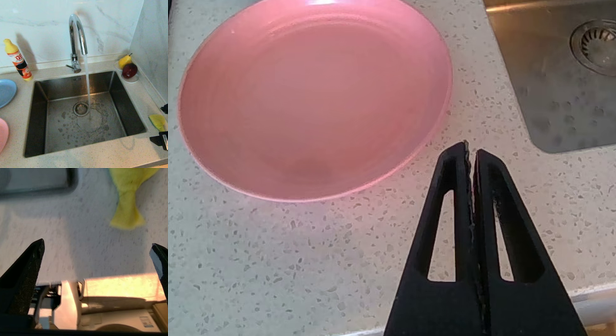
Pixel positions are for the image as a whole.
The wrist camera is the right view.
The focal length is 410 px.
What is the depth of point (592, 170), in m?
0.304
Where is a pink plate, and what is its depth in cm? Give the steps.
Position in the image: (316, 91)
Edge pixels: (179, 93), (450, 93)
Size in the image = 450 − 179 = 271 px
Real size ≈ 20.7 cm
Distance = focal length × real size / size in the image = 410 × 20.7 / 271 = 31.3 cm
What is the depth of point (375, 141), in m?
0.309
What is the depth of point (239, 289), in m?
0.266
